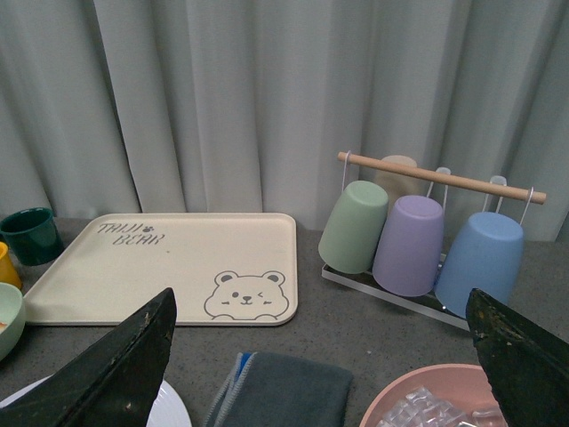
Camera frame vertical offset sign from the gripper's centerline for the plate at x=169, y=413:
down
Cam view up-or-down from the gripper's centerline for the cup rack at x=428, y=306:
down
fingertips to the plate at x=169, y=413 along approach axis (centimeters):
12.0
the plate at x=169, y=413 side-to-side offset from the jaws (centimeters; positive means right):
-11.8
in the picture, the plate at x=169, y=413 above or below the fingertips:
below
